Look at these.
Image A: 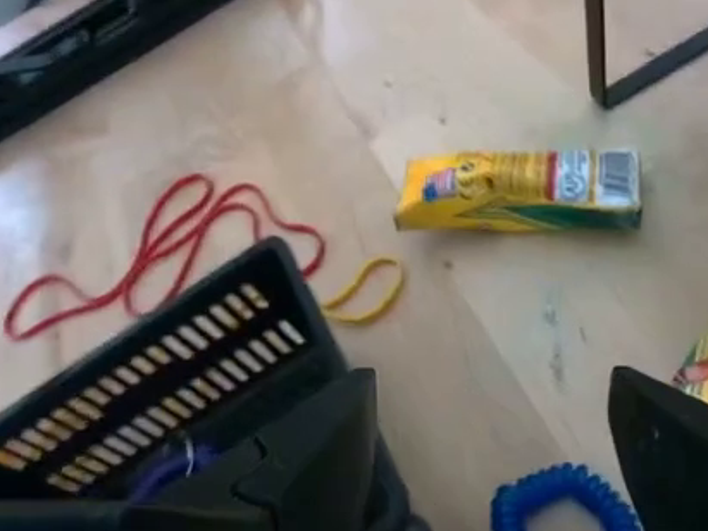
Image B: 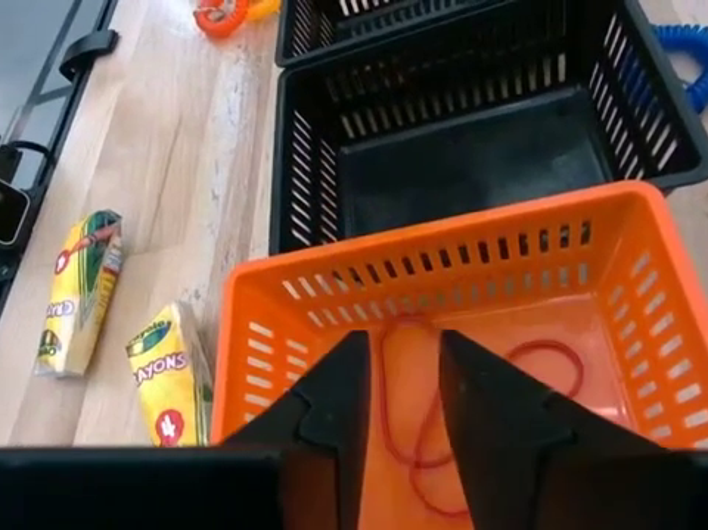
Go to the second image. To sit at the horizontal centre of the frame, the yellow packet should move right.
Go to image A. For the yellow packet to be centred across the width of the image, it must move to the left.
